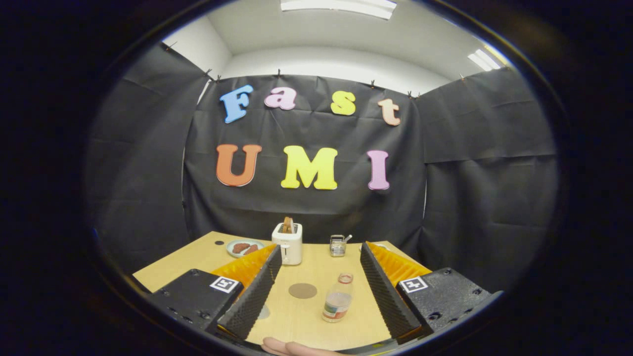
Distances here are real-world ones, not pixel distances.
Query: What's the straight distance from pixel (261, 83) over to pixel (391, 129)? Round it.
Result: Approximately 43 inches
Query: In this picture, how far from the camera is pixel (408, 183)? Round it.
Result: Approximately 42 inches
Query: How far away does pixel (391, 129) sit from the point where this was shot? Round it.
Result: Approximately 42 inches
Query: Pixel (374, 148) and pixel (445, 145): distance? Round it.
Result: Approximately 22 inches
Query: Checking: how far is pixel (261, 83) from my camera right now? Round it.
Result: Approximately 38 inches
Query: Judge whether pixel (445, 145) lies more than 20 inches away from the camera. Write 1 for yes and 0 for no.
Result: 1
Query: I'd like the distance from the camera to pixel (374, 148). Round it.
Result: Approximately 41 inches
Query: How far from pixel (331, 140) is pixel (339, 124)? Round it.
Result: Approximately 6 inches
